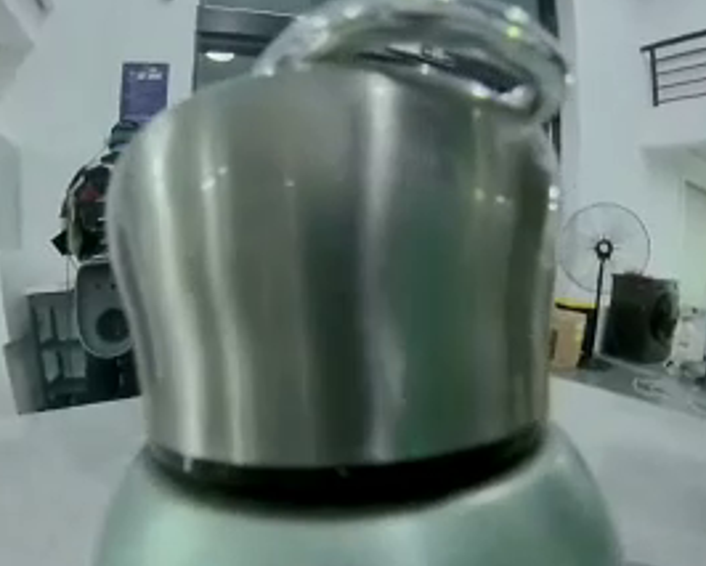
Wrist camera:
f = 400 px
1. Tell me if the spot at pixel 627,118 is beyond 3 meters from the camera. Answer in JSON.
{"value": true}
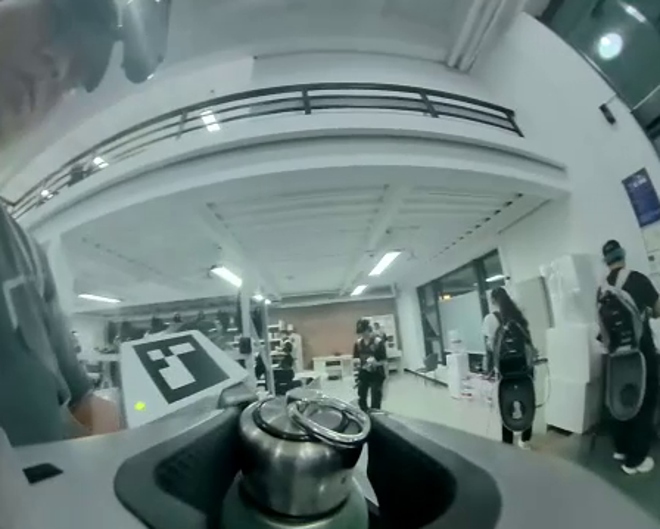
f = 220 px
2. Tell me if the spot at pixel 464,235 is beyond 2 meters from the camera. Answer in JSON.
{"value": true}
